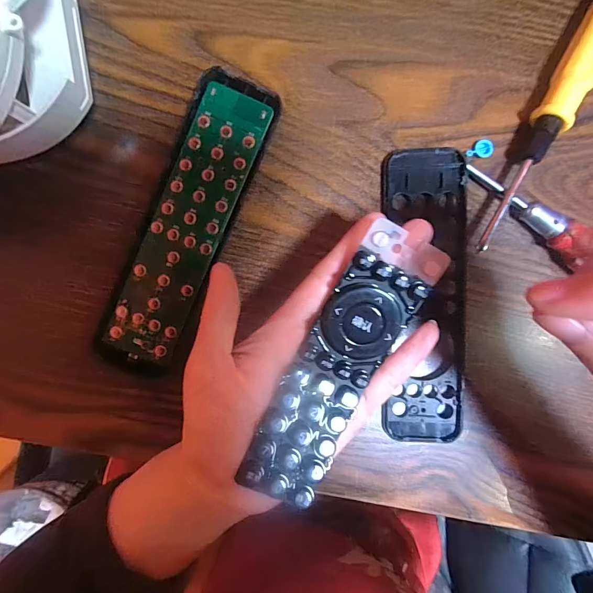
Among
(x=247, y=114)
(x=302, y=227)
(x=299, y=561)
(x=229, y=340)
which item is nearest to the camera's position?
(x=229, y=340)

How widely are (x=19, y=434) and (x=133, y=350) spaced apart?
85 millimetres

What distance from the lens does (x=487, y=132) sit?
206 mm

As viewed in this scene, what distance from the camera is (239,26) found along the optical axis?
0.20 metres

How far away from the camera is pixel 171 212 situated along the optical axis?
18.8 centimetres

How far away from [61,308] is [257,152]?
142mm

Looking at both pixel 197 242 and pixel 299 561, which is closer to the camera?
pixel 197 242

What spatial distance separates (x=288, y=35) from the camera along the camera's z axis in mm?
200

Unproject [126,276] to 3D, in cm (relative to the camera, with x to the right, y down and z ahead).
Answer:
(-9.0, -1.0, 18.9)

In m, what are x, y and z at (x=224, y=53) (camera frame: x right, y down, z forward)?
(-0.040, -0.136, 0.199)

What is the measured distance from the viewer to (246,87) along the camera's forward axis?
18.7 centimetres

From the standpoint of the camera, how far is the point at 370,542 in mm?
317

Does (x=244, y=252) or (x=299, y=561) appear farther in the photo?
(x=299, y=561)

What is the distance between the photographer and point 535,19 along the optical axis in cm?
20.4

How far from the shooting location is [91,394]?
204mm

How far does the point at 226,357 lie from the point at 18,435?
5.59 inches

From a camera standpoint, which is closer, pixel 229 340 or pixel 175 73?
pixel 229 340

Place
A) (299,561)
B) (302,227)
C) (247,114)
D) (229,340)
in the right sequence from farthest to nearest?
1. (299,561)
2. (302,227)
3. (247,114)
4. (229,340)

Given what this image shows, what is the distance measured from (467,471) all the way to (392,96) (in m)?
0.23

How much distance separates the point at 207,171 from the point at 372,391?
0.459 ft

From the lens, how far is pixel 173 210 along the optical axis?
0.19 m

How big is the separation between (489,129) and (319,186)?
0.341 feet

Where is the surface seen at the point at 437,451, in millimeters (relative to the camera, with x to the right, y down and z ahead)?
(86, 94, 216)
